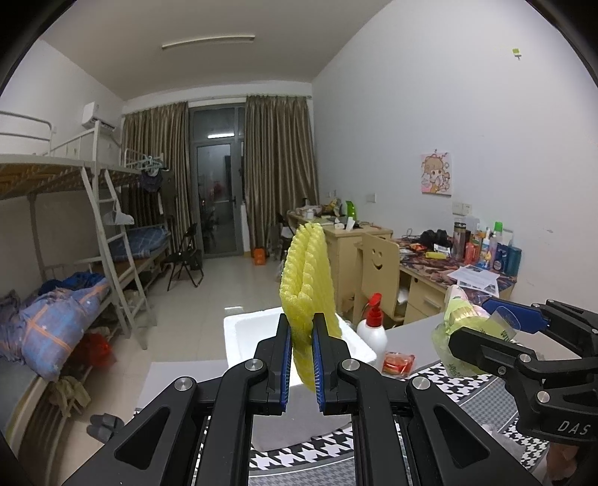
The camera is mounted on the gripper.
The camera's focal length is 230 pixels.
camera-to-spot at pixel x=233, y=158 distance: 3.44 meters.
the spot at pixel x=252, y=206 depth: 3.54 meters.
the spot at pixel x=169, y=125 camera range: 2.79 meters.
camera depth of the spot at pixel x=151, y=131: 2.73 meters.
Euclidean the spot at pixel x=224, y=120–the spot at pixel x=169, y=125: 0.94 meters.
